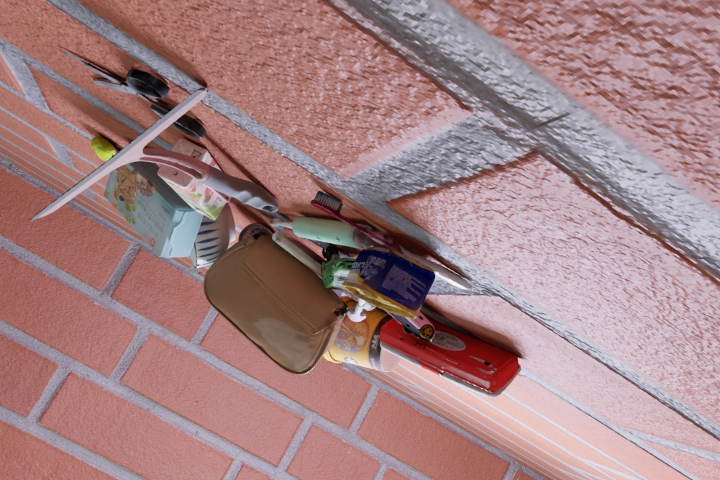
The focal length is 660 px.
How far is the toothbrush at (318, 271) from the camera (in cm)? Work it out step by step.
Opposite edges: (271, 235), (369, 311)
True span across the line of sight ≈ 16.9 cm
Span in the image = √((369 − 271)² + (311 − 235)²) = 124 px
Depth = focal length × true span / span in the image = 660 × 16.9 / 124 = 90.0 cm
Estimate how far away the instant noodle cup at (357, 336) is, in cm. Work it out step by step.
Opposite edges: (323, 357), (398, 357)
True span across the line of sight ≈ 13.0 cm
Span in the image = 398 − 323 = 75 px
Depth = focal length × true span / span in the image = 660 × 13.0 / 75 = 114.4 cm
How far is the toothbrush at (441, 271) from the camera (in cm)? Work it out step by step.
Opposite edges: (314, 196), (471, 287)
True span across the line of sight ≈ 18.3 cm
Span in the image = √((471 − 314)² + (287 − 196)²) = 181 px
Depth = focal length × true span / span in the image = 660 × 18.3 / 181 = 66.7 cm
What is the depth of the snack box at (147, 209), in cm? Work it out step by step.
Opposite edges: (114, 170), (191, 254)
True span across the line of sight ≈ 15.6 cm
Span in the image = √((191 − 114)² + (254 − 170)²) = 114 px
Depth = focal length × true span / span in the image = 660 × 15.6 / 114 = 90.3 cm
